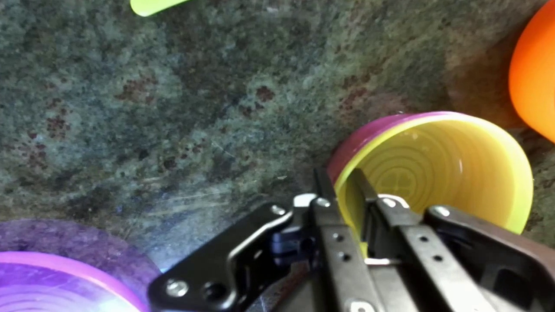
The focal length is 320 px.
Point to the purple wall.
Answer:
(353, 145)

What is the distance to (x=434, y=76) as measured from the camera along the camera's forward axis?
207 millimetres

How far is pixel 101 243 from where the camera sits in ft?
0.712

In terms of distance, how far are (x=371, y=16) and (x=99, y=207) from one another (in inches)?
8.23

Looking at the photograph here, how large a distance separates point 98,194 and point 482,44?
0.264 m

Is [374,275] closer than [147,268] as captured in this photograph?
Yes

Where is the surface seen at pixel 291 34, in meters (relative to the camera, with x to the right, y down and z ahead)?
(0.007, -0.072, 0.187)

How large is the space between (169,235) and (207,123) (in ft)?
0.279

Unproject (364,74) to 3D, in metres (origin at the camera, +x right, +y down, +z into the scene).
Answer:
(0.053, -0.052, 0.200)

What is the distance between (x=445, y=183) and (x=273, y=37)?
14.8cm

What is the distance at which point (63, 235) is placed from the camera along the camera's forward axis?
211 mm

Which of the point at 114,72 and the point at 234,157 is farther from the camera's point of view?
the point at 234,157

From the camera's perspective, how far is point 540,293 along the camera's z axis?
0.303 ft

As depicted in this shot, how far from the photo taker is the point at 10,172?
19.3 centimetres

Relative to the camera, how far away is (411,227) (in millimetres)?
104

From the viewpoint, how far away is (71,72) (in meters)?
0.179

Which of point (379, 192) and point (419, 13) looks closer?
point (419, 13)

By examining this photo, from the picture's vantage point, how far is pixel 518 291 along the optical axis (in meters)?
0.098
